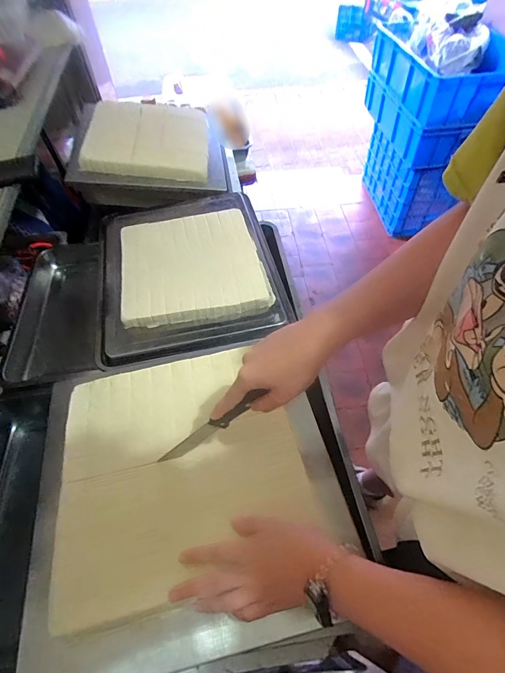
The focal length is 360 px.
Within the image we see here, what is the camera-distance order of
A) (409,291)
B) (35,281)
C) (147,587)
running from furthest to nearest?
1. (35,281)
2. (147,587)
3. (409,291)

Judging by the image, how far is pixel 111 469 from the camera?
1.564 feet

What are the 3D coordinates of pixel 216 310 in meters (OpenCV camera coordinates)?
(-0.073, -0.051, 0.711)

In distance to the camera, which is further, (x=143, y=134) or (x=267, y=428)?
(x=143, y=134)

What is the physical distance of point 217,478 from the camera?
460mm

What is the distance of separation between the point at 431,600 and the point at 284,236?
72.40 inches

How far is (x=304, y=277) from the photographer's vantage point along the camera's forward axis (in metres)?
1.777

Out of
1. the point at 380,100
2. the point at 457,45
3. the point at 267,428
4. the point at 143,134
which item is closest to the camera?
the point at 267,428

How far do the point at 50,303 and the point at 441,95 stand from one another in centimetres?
154.0

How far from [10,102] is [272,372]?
0.851 m

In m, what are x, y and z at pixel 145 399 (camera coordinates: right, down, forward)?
(-0.161, 0.095, 0.538)

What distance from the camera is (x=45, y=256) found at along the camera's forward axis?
2.808ft

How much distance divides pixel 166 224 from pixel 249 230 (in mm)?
200

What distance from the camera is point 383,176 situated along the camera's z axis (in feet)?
6.585

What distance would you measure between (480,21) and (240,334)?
6.393ft

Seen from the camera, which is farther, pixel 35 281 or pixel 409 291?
pixel 35 281

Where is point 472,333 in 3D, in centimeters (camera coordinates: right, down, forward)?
(13.6, -0.2, 22.1)

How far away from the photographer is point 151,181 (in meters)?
0.903

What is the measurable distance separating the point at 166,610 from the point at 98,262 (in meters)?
0.766

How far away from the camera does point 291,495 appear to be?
1.421 ft

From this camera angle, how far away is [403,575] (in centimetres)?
30.3

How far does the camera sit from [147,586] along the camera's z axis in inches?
15.58
